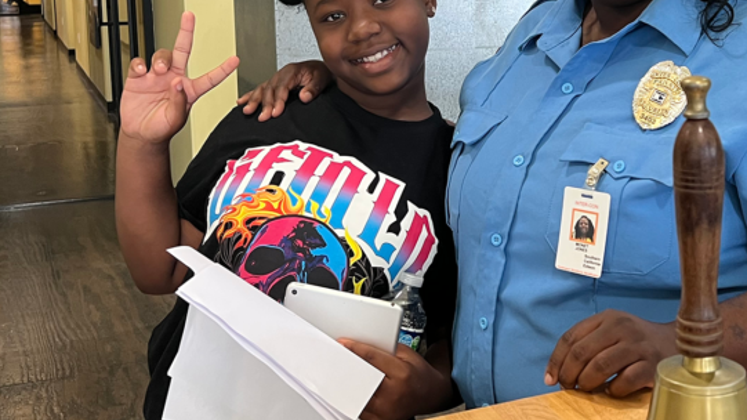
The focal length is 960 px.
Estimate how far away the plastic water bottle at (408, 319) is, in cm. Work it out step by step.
Endpoints: (407, 270), (413, 351)
Physical span ≈ 11.2 cm
Apparent span = √((413 - 407)² + (351 - 270)²) = 81 px
Depth = focal length × physical span / apparent span = 960 × 11.2 / 81 = 132.7 cm
